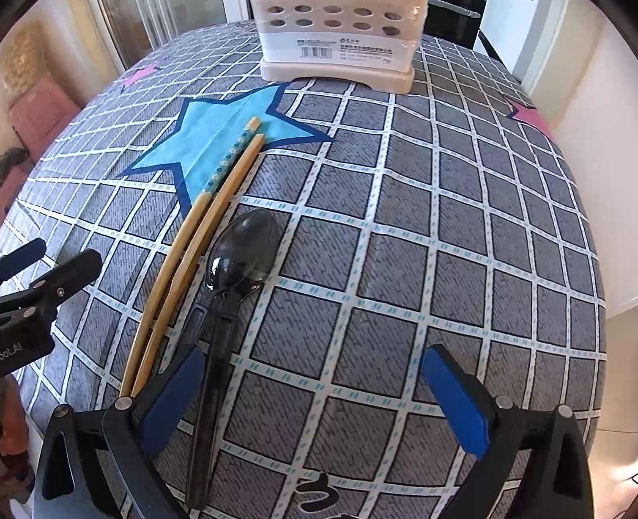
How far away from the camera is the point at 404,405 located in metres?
0.100

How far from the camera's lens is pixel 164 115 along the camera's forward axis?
0.201 metres

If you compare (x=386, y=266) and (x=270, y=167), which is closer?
(x=386, y=266)

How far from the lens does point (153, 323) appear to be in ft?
0.381

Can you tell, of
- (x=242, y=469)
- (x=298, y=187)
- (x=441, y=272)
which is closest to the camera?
(x=242, y=469)

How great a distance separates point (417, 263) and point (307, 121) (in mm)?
135

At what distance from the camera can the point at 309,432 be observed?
9.6 cm

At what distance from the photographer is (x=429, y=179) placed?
15.6 cm

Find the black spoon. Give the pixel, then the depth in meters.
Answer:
[231,289], 0.124 meters

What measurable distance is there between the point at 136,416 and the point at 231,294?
77 mm

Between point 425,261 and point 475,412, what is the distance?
0.277 ft

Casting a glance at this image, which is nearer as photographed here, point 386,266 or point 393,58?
point 386,266

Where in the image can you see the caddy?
(337,40)

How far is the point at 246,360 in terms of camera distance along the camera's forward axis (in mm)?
110

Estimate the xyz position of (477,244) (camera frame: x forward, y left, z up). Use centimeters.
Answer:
(13.5, -9.5, 1.0)

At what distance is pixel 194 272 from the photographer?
0.129m

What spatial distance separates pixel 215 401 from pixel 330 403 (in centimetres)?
5.3

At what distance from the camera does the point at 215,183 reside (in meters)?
0.148

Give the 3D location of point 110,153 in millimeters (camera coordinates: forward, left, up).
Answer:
(184, 208, 111)
